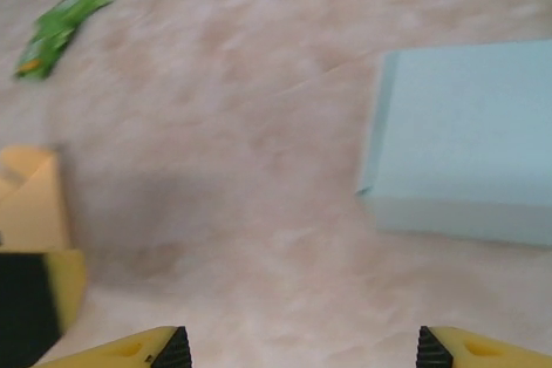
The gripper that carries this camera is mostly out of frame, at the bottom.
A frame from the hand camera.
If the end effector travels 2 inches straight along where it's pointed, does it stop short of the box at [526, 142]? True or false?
true
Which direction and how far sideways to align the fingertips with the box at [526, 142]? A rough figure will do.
right: 4 inches
